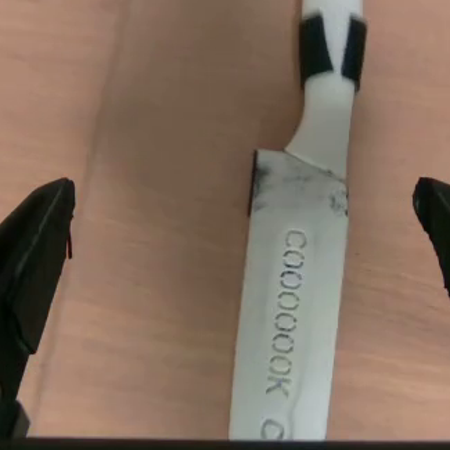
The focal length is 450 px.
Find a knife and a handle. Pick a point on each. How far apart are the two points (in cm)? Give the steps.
Knife: pixel (285, 348), depth ≈ 19.8 cm
Handle: pixel (331, 25), depth ≈ 22.4 cm
Offset in the image plane ≈ 15.5 cm
Depth offset = 22.4 - 19.8 = 2.6 cm
Distance = √(offset in the image plane² + depth offset²) = √(15.5² + 2.6²) = 15.7 cm
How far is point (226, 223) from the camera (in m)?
0.224
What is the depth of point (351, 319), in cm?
21.4
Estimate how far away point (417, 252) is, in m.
0.221
